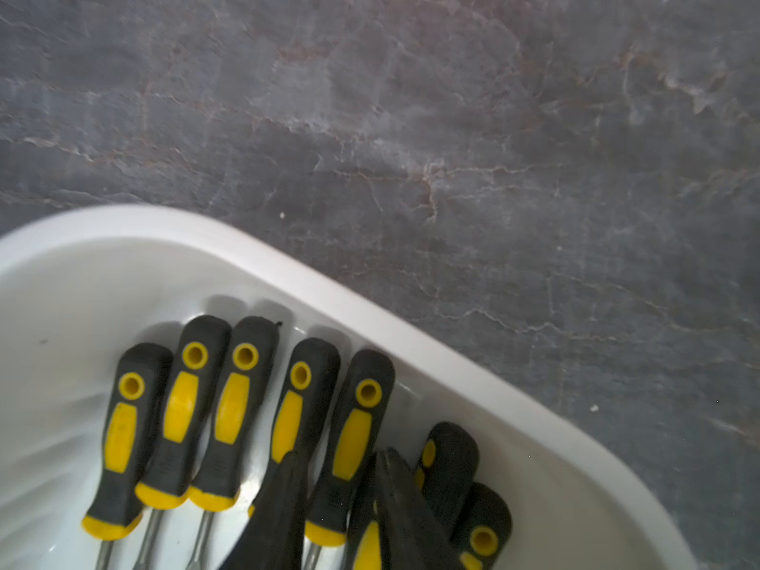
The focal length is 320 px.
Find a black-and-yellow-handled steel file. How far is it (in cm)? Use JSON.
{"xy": [313, 366], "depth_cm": 10.6}
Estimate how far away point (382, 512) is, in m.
0.08
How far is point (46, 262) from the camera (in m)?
0.06
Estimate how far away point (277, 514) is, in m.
0.07
